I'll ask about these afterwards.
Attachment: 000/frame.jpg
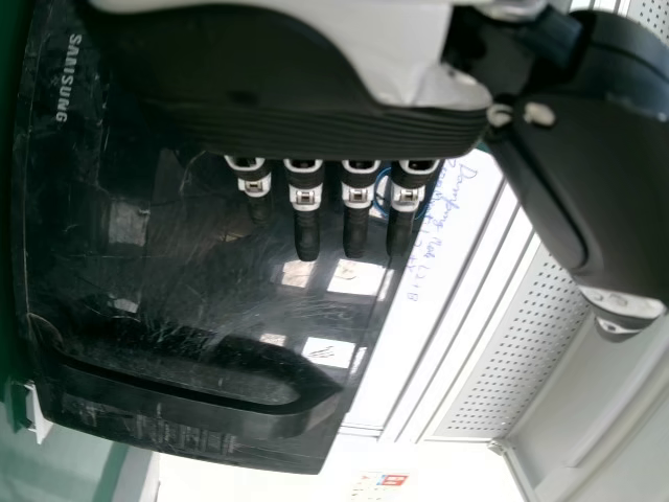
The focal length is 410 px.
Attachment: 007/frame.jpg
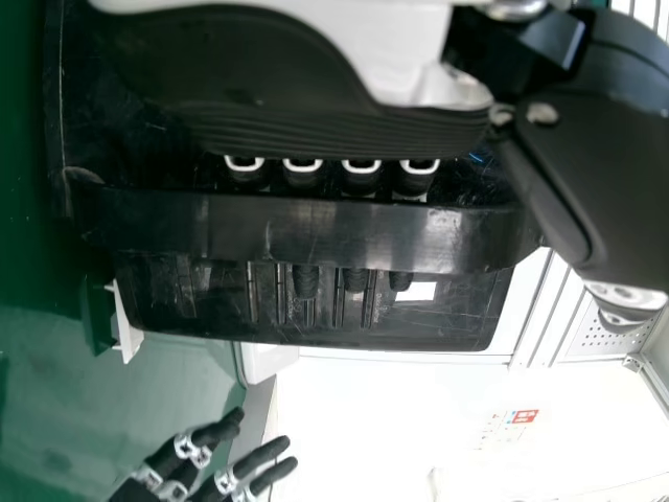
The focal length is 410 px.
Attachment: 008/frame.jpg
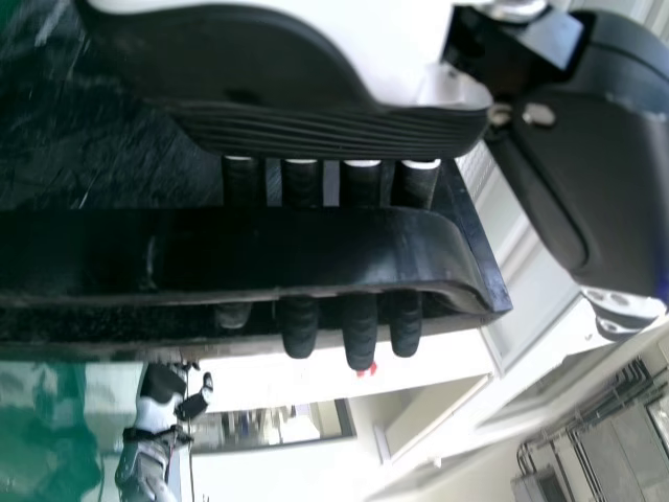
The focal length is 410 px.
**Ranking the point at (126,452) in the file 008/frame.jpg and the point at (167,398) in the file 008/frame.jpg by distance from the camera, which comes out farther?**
point at (167,398) in the file 008/frame.jpg

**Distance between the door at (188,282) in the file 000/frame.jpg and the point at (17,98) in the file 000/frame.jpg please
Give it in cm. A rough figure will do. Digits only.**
14

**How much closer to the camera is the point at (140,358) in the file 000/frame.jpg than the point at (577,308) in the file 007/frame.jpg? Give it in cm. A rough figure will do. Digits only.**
41

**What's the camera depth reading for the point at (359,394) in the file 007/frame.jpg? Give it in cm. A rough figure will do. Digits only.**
80

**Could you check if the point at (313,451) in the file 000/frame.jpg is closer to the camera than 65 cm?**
Yes

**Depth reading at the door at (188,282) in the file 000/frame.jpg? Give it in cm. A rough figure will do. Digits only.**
21

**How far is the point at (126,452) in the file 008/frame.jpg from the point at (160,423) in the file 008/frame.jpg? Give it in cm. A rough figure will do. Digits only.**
6

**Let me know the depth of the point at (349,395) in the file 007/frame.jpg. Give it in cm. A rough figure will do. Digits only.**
80

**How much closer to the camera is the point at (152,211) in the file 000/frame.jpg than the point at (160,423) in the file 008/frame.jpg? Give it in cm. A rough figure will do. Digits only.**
26

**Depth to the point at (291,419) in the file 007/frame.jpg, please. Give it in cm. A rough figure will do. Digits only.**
84

